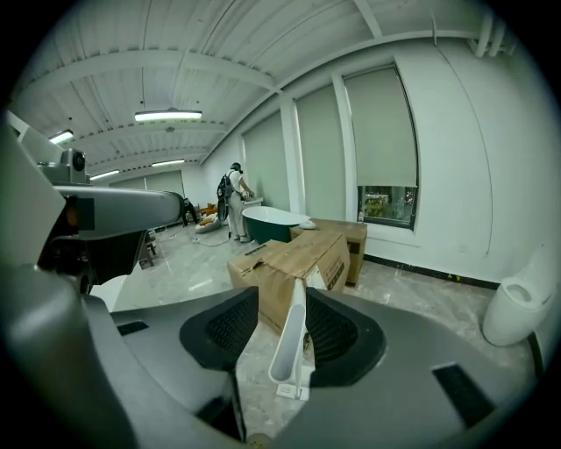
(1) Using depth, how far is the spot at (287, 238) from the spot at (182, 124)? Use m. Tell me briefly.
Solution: The distance separating the spot at (287, 238) and the spot at (182, 124) is roughly 3.29 m.
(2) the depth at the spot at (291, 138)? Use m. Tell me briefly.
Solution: Relative to the camera, the spot at (291, 138) sits at a depth of 1.89 m.
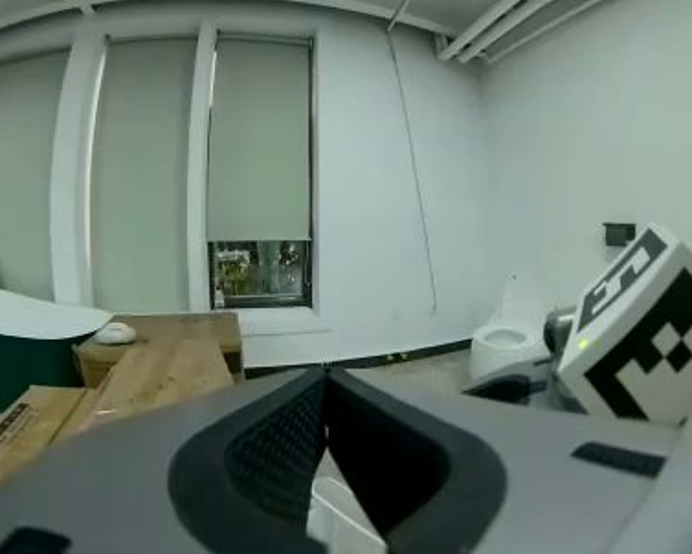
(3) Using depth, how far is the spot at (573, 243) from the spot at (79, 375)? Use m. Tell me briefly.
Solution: The distance separating the spot at (573, 243) and the spot at (79, 375) is roughly 2.91 m.
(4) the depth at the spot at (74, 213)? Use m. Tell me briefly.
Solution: Relative to the camera, the spot at (74, 213) sits at a depth of 1.26 m.
